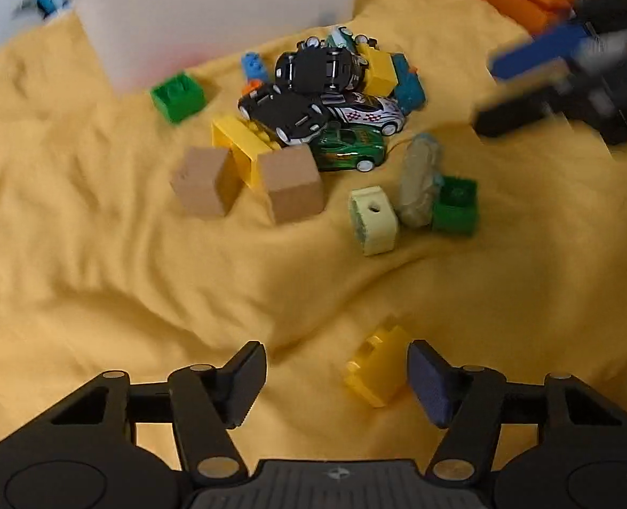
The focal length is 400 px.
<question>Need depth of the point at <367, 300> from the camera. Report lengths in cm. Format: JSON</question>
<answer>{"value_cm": 19.6}</answer>
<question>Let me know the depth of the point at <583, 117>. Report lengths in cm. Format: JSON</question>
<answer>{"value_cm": 11.1}</answer>
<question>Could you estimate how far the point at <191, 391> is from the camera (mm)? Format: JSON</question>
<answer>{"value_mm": 87}</answer>
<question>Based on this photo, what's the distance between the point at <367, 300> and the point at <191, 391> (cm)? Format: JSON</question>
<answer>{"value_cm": 12.2}</answer>
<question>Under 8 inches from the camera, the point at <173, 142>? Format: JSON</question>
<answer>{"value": false}</answer>
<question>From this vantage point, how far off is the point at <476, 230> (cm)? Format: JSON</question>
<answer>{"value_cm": 21.2}</answer>
